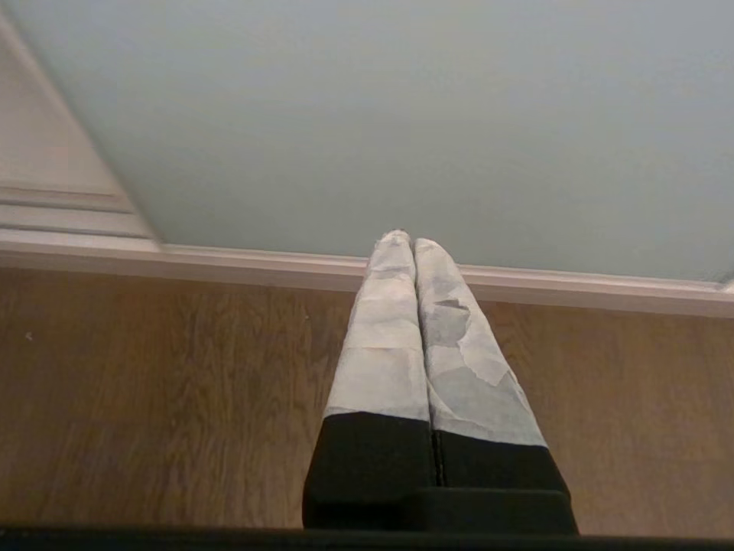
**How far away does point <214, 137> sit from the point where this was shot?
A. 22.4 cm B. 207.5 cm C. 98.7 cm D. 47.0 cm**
D.

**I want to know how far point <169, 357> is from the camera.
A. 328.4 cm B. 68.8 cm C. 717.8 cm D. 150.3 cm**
B.

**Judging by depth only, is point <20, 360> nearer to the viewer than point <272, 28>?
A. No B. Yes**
A.

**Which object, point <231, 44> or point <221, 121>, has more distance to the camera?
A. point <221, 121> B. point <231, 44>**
A.

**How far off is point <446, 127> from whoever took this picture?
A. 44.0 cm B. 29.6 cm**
A.

